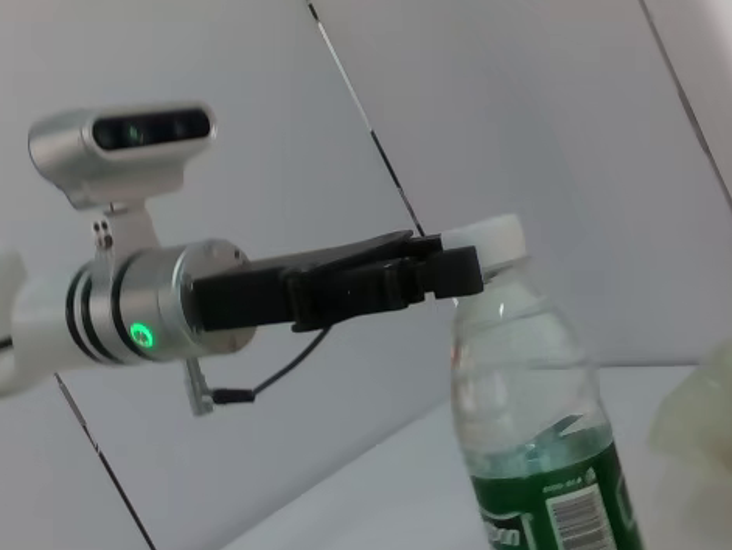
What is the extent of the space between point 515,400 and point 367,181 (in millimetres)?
608

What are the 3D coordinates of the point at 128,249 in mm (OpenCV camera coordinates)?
(-125, -13, 495)

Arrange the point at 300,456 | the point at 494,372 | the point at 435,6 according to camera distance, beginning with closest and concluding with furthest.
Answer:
the point at 494,372
the point at 435,6
the point at 300,456

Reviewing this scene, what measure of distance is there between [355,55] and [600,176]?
1.057 feet

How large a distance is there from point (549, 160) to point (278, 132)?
0.301 metres

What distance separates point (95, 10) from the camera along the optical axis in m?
0.911

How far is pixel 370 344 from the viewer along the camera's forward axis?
3.284 ft

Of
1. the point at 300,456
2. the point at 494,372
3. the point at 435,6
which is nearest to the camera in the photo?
the point at 494,372

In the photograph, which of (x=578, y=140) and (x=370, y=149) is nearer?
(x=578, y=140)

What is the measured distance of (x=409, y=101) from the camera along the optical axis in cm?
93.6

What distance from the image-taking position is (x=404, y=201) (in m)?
1.025

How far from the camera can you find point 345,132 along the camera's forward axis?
1.004 metres

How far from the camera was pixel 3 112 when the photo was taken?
2.866 feet

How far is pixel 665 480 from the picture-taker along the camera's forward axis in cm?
60.7

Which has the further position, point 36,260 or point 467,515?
point 36,260

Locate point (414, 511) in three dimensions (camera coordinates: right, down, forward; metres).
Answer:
(0.039, 0.192, 0.756)

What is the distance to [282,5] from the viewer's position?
38.75 inches

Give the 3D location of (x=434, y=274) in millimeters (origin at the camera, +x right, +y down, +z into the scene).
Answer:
(29, 0, 400)

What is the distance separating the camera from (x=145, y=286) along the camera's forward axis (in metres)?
0.463

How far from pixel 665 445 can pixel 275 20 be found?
2.051 feet

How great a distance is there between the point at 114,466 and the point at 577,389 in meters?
0.586

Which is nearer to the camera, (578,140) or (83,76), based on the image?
(578,140)

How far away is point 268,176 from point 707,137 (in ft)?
1.495
